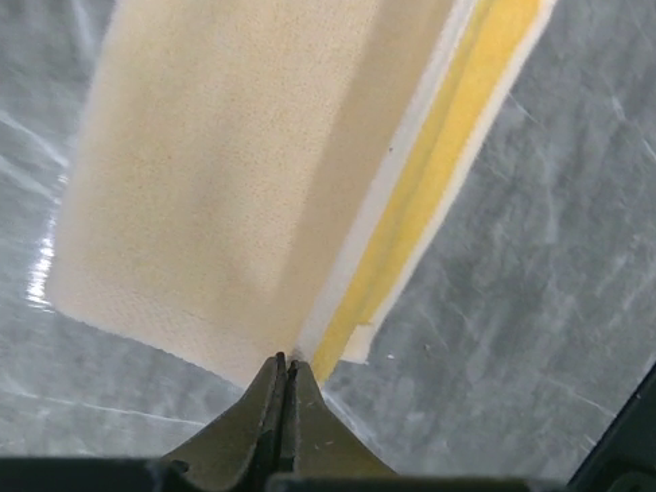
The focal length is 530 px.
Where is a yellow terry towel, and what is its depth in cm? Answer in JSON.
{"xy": [282, 136], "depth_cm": 17.8}
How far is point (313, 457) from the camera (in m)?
0.081
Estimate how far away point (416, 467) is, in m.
0.247
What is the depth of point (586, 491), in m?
0.275
